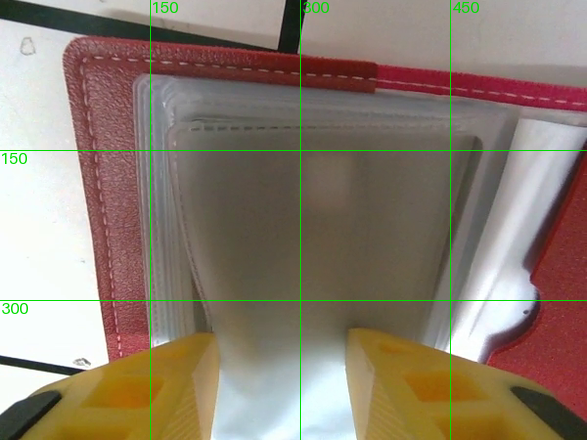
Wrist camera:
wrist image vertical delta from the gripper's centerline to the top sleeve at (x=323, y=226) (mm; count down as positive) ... -35
